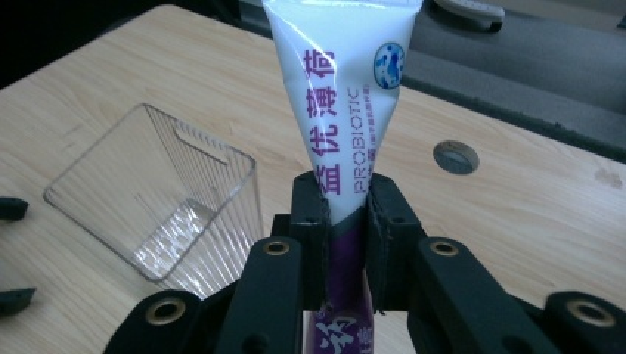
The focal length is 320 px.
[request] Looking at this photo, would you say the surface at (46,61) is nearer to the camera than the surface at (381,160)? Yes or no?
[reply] no
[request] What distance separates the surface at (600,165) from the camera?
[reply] 34.4 cm
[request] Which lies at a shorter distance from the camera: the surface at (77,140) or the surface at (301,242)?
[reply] the surface at (301,242)
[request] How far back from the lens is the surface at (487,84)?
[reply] 135.8 cm
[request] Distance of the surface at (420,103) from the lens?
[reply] 40.4 cm
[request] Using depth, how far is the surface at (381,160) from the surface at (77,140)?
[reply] 34.9 cm
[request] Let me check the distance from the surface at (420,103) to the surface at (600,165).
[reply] 20.2 cm
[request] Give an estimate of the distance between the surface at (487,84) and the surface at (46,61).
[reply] 183.6 cm
